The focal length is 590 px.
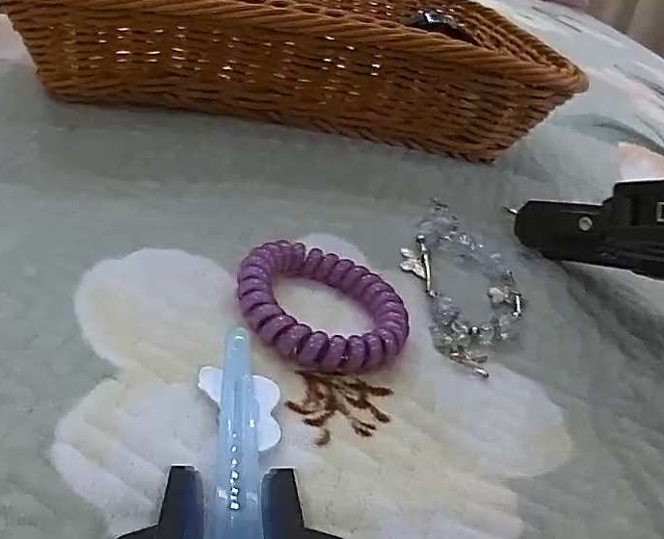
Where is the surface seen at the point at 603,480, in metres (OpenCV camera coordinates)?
(0.081, 0.058, 0.153)

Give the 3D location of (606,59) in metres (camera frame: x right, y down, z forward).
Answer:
(0.441, -0.335, 0.829)

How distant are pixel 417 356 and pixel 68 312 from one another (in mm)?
101

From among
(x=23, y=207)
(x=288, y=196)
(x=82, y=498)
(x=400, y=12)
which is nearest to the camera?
(x=82, y=498)

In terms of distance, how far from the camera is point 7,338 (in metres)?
0.140

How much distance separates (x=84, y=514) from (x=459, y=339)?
123 mm

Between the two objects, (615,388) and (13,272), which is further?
(615,388)

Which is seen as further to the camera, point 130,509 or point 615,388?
point 615,388

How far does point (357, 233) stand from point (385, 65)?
0.083 metres

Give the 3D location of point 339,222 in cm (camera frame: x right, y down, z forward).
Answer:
(0.3, -1.7, 22.0)

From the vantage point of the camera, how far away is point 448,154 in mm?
298

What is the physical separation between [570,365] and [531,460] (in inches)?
1.97

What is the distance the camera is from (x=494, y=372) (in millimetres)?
178

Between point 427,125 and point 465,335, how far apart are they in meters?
0.130

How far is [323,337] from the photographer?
0.512ft

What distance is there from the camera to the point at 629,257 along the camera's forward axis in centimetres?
21.1

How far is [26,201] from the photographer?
0.618ft

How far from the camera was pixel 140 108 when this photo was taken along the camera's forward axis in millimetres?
264

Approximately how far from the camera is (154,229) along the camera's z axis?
191mm

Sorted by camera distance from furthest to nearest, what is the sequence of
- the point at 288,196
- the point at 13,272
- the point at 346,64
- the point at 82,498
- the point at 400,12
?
1. the point at 400,12
2. the point at 346,64
3. the point at 288,196
4. the point at 13,272
5. the point at 82,498

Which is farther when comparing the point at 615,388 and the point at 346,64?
the point at 346,64

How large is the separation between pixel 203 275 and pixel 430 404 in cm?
7.7

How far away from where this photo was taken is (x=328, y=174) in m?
0.247
